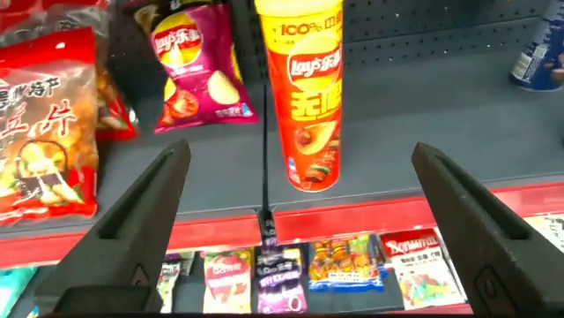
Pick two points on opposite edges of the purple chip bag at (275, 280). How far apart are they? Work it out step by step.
Physical size: about 9.7 cm
Edges: (257, 282), (299, 279)
Size in the image = sqrt((299 - 257)^2 + (282 - 279)^2) = 42 px
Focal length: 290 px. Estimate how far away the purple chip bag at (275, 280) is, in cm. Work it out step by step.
Depth = focal length * physical size / size in the image = 290 * 9.7 / 42 = 67.0 cm
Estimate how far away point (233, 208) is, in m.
0.34
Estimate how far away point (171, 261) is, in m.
0.76
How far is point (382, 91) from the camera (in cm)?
47.2
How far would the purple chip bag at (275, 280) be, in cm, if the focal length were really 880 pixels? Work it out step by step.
Depth = focal length * physical size / size in the image = 880 * 9.7 / 42 = 203.2 cm
